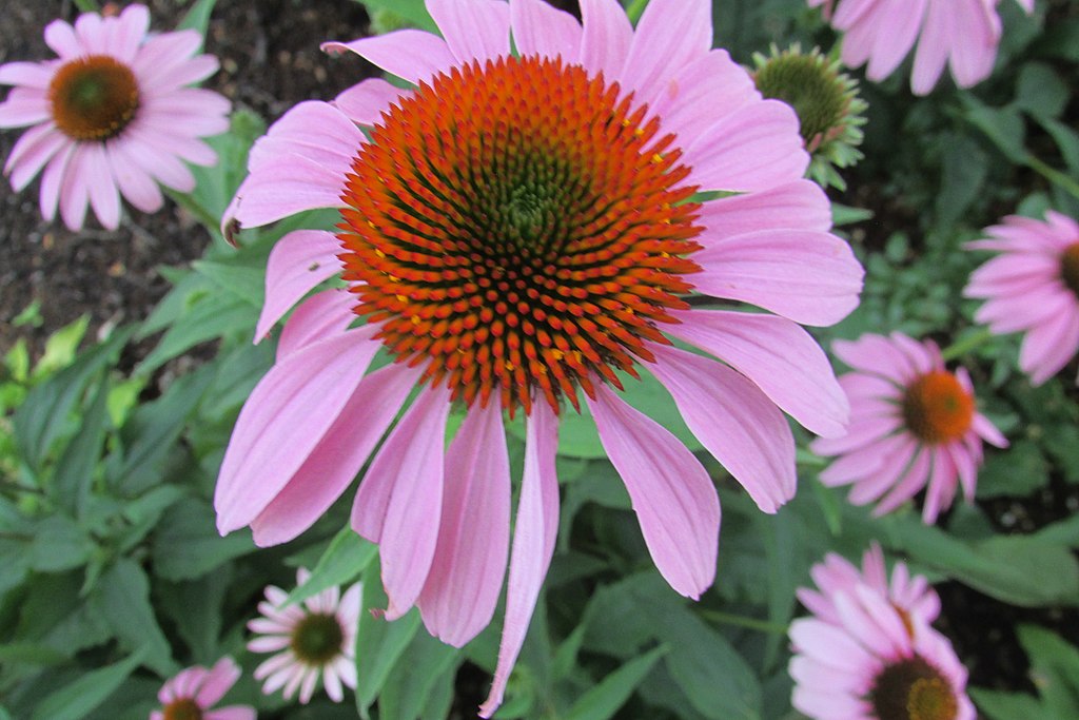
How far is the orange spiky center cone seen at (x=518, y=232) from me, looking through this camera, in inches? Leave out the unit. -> 5
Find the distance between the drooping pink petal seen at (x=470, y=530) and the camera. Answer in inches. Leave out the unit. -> 4
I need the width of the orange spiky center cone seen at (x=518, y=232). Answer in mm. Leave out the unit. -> 40
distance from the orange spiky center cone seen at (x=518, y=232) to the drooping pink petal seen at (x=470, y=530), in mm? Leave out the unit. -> 34
